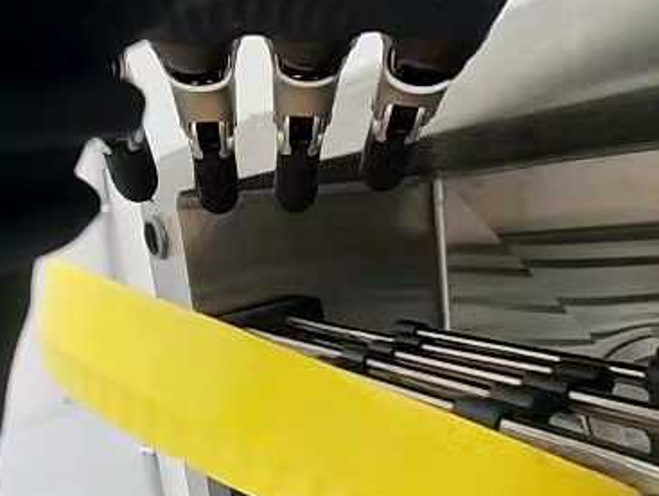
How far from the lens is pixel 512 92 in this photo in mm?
197

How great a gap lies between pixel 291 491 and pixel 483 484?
0.129ft

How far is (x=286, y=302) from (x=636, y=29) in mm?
251

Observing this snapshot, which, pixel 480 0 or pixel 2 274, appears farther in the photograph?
pixel 480 0

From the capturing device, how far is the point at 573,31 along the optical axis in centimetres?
17.1

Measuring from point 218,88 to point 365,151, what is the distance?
0.165 feet

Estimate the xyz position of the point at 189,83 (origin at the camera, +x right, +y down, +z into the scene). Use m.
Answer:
(-0.035, -0.040, 0.139)

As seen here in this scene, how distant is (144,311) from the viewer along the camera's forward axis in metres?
0.125

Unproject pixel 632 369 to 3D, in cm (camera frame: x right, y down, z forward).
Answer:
(10.0, 4.1, 20.4)

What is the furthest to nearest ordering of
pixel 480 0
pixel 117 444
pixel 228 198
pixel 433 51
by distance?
pixel 117 444 → pixel 228 198 → pixel 433 51 → pixel 480 0

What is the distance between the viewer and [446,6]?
0.294 feet

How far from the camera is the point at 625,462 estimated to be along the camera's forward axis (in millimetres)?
157

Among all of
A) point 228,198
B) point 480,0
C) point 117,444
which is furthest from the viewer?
point 117,444

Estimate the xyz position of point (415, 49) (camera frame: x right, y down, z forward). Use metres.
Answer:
(0.017, -0.039, 0.119)

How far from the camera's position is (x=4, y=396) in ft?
0.208

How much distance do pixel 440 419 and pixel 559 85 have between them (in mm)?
117

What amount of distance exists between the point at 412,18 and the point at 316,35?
0.015 meters

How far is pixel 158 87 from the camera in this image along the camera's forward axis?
0.405 m

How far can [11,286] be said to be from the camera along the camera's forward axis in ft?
0.187

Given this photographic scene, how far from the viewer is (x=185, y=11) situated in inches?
3.13

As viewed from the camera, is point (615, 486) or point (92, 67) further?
point (615, 486)
